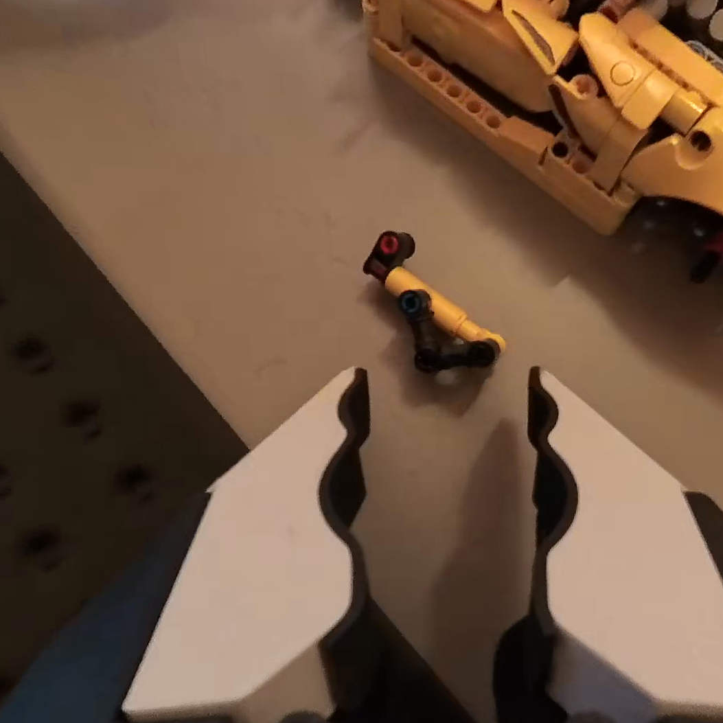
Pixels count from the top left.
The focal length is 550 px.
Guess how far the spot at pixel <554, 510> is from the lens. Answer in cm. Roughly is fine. roughly 10 cm
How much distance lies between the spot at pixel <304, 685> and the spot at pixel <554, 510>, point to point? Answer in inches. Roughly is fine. roughly 2 in
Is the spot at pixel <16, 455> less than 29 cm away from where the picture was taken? yes
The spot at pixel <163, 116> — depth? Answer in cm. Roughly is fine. roughly 20 cm
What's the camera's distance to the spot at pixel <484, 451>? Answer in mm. roughly 159 mm
